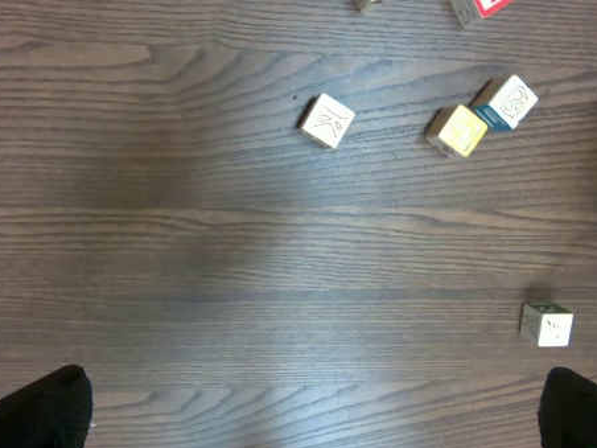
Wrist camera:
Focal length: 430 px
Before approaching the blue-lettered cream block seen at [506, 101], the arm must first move 15 cm to the right and 2 cm up.
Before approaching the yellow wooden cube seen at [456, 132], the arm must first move 11 cm to the right and 0 cm up.
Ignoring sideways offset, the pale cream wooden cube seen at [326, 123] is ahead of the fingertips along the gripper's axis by 25 cm.
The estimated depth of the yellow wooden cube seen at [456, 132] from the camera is 33 cm.
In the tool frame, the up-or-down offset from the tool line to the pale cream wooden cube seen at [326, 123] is 1 cm up.
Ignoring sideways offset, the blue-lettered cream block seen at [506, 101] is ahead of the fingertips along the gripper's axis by 27 cm.
